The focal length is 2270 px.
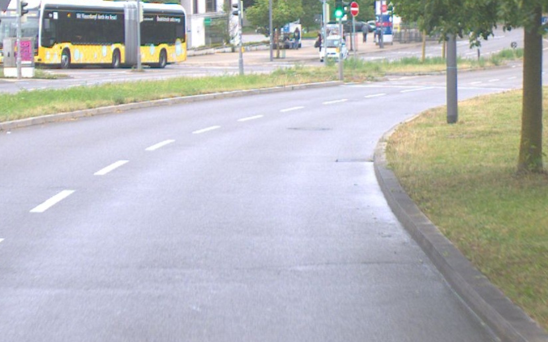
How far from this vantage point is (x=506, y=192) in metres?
21.5

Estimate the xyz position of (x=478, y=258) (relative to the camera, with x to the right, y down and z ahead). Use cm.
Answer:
(139, 59, 1549)

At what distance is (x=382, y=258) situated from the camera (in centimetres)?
1669

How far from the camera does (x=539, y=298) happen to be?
1296 cm

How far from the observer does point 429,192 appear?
22144mm

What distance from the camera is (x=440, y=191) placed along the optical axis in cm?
2213

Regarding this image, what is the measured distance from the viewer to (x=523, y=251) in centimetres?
1589

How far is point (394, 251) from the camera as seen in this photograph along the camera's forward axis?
17326 millimetres

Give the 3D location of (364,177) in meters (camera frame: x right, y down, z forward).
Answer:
(1.05, 0.08, 26.51)

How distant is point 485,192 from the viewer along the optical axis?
21836 millimetres

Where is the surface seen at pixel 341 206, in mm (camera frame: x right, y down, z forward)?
(645, 339, 21843)

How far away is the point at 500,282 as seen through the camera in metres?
14.0

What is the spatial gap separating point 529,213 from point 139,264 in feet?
14.7
